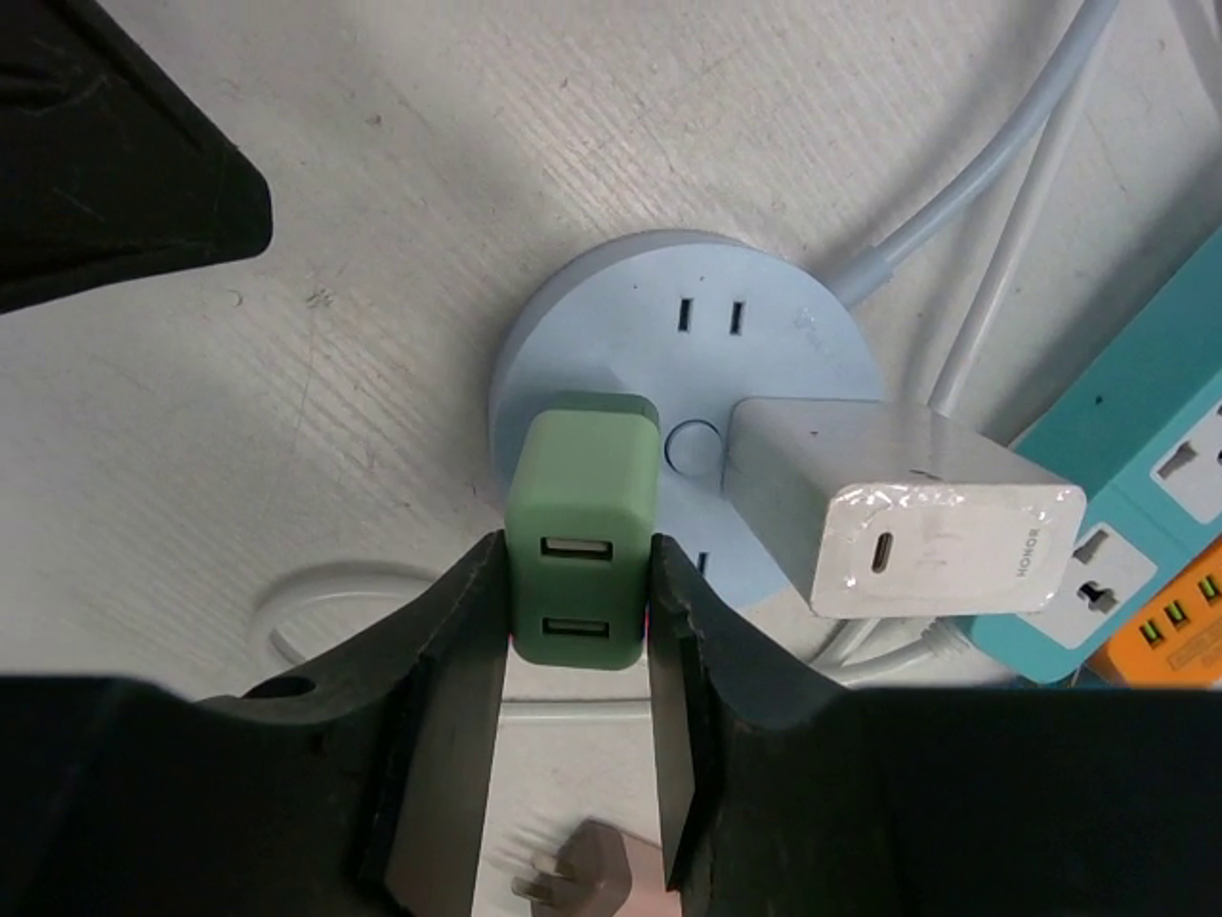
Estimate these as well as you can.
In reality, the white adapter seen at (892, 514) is 70 mm wide.
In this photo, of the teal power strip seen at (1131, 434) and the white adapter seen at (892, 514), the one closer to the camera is the white adapter.
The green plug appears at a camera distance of 130 mm.
